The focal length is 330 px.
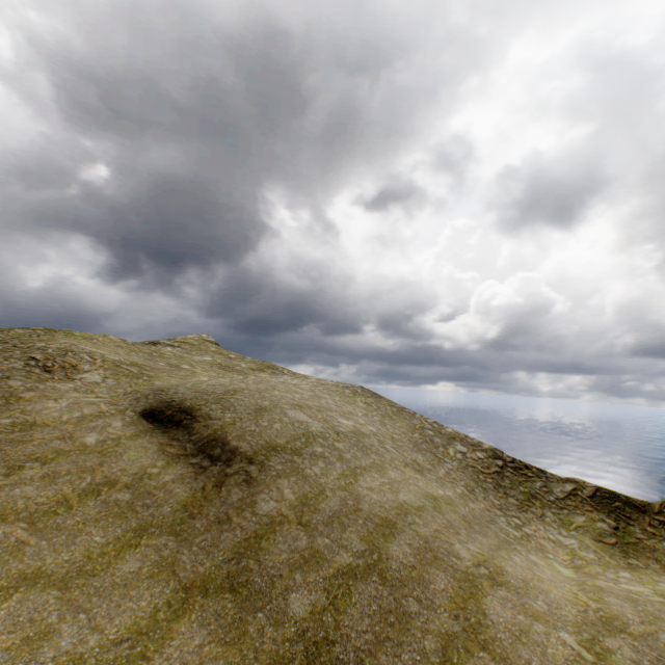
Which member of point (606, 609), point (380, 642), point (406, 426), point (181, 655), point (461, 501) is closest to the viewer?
point (181, 655)

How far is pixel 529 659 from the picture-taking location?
8.20 meters

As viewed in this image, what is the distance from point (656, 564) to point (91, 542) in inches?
1210

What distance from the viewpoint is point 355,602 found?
927cm

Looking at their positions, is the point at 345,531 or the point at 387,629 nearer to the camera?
the point at 387,629

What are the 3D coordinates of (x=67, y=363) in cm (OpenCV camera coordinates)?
(-1825, 211, 2286)

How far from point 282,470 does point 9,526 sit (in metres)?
8.81

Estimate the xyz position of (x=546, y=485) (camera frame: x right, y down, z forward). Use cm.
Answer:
(1741, 1250, 2711)

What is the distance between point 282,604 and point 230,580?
5.52 feet

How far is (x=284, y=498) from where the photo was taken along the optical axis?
43.1 ft

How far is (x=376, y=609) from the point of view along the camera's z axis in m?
9.14

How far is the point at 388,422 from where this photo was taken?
102 feet

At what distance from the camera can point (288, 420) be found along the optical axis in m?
18.8

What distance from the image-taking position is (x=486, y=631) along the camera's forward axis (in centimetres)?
888

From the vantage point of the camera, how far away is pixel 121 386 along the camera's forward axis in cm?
2316

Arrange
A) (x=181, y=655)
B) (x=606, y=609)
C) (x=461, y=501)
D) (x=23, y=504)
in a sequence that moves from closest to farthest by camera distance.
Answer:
(x=181, y=655)
(x=606, y=609)
(x=23, y=504)
(x=461, y=501)

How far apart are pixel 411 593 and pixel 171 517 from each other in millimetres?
8277

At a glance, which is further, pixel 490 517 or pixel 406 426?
pixel 406 426

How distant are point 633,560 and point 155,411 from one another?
100ft

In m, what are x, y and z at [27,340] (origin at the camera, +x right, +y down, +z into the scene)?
(-23.70, 0.61, 25.84)

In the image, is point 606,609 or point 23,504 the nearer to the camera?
point 606,609

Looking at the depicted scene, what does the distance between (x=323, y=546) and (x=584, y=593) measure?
8926 mm

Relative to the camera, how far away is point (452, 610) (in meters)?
9.45
